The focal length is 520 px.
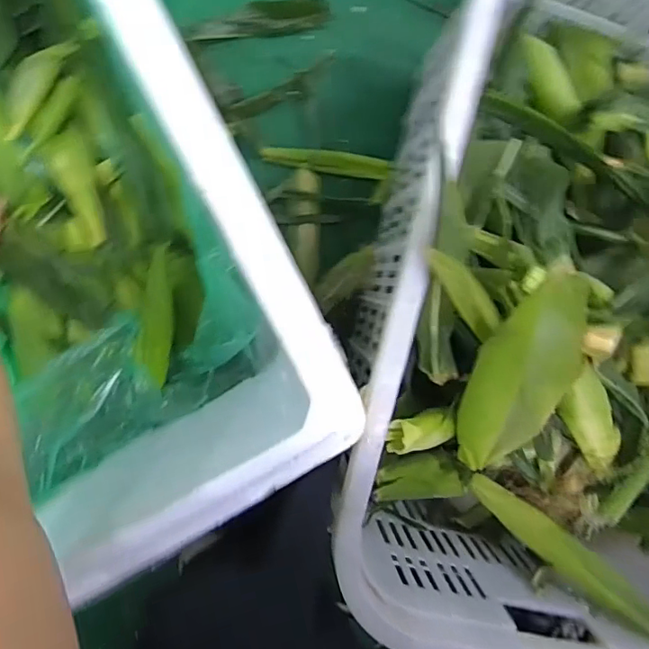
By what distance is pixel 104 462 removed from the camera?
52.1 centimetres

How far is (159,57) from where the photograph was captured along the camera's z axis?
0.311 meters

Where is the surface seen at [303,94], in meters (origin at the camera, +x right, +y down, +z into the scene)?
(-0.026, -0.273, 0.608)

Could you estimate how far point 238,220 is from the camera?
1.086 ft

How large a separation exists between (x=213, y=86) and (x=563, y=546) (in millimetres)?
594

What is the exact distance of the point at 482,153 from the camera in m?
0.403

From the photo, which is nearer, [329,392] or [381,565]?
[329,392]

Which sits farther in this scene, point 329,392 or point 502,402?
point 502,402

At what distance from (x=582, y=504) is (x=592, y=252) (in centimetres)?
23.8

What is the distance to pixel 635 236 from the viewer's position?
440mm

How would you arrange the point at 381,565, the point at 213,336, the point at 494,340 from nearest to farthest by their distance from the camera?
the point at 494,340
the point at 381,565
the point at 213,336

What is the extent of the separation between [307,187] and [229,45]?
0.189 m

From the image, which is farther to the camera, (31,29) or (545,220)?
(31,29)

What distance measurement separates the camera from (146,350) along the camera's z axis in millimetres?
526

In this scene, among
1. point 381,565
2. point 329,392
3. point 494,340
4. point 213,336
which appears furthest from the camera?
point 213,336

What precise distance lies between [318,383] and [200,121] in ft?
0.611

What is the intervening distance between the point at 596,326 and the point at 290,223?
34.5cm

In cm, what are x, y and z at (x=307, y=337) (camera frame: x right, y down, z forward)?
(-1.2, 0.8, 34.6)

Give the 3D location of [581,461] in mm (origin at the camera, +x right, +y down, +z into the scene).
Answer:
(234, 125, 501)

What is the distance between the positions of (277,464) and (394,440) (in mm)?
105

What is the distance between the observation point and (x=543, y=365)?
0.389m

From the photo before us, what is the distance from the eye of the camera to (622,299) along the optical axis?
0.434 m

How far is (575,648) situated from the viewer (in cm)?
45.2
